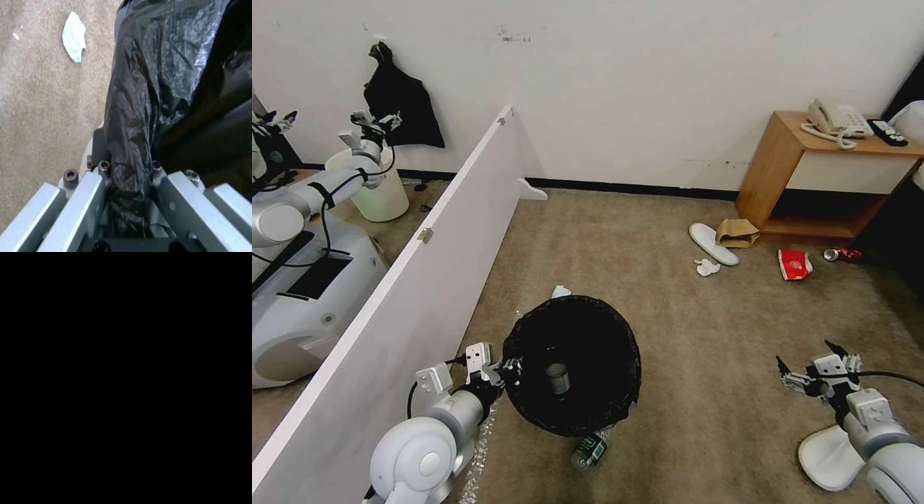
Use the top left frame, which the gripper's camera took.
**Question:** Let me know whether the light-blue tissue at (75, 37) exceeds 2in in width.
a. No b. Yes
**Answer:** b

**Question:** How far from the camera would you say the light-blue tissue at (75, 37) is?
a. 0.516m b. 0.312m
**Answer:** a

